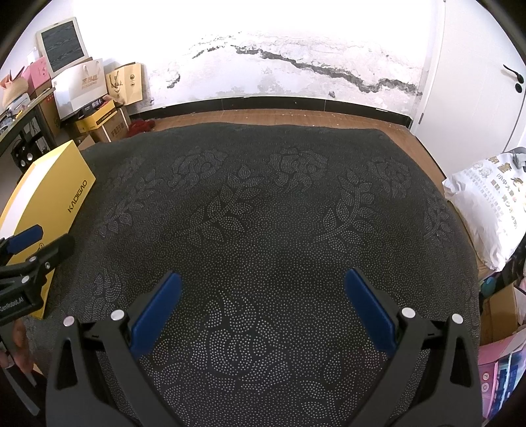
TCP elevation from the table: 7.0 centimetres
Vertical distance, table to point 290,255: 0.0 centimetres
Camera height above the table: 19.6 centimetres
